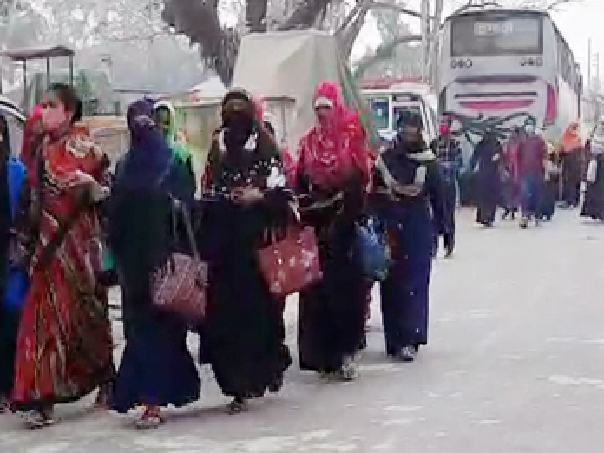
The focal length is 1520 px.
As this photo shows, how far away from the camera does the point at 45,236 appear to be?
7.43m

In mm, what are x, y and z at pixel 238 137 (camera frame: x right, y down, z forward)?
(-327, -458, 7887)

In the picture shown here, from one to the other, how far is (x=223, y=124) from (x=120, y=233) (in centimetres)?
87

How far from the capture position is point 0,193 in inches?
313

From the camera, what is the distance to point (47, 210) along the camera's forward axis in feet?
24.5

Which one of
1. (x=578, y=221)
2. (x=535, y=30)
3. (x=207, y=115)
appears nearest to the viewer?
(x=207, y=115)

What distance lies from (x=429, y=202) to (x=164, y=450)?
10.8ft

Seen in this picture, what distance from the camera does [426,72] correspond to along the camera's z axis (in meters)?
42.5

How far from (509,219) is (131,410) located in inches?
662

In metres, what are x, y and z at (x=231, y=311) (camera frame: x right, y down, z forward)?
(-0.36, 0.44, 7.85)

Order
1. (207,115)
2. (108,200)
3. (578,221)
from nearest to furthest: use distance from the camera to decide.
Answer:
(108,200) < (207,115) < (578,221)

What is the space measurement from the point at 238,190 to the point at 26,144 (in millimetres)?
1087

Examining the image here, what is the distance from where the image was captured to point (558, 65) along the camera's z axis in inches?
1186

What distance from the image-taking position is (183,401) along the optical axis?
24.8 feet

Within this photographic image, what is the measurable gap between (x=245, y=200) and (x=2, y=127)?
1.31 m

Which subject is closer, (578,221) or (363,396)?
(363,396)

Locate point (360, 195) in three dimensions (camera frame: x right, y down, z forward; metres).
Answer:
(0.33, -0.18, 8.63)

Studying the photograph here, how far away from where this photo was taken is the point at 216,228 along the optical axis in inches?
311

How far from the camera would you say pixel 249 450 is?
22.8 ft

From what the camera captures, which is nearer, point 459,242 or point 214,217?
point 214,217

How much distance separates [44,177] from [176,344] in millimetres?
1042

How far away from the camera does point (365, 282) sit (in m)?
8.92

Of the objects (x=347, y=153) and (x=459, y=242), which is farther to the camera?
(x=459, y=242)
